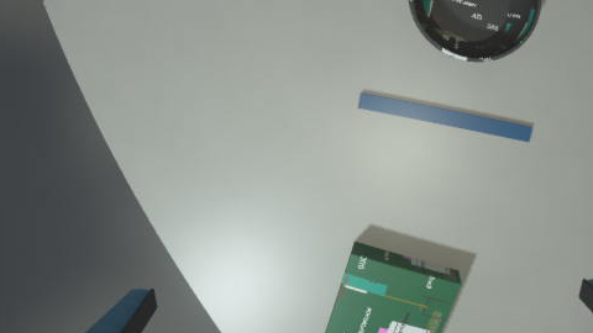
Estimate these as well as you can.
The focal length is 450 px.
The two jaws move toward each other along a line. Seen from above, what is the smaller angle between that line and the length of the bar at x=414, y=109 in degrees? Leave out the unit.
10
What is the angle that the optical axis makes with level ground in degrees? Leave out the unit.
72
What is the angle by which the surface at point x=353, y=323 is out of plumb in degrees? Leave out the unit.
90
